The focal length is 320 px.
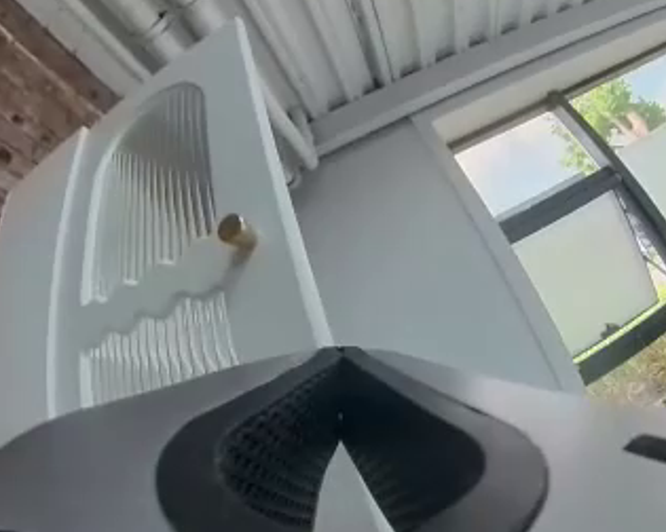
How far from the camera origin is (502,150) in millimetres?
1808

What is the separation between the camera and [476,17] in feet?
4.458

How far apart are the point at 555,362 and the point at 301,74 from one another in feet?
5.965

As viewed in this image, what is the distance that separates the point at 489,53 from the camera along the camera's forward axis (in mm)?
1490

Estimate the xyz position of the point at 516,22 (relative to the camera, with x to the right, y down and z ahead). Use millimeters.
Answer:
(1149, -1429, 1409)

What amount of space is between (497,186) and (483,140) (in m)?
0.349

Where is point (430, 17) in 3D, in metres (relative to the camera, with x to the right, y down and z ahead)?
(0.527, -1.287, 1.313)

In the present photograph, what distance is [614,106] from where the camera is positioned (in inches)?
62.79

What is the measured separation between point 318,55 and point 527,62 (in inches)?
51.69

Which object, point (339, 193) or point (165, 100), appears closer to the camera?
point (165, 100)

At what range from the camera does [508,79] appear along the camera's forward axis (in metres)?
1.539

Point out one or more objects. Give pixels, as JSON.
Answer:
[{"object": "door", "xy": [157, 262]}]

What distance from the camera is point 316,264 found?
1.642 m

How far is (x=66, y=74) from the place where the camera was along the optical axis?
68.4cm

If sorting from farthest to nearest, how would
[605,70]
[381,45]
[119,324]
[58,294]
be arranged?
[605,70] → [381,45] → [58,294] → [119,324]

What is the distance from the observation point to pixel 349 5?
1174 mm

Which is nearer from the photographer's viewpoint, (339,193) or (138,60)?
(138,60)

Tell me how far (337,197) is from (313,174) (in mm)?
224
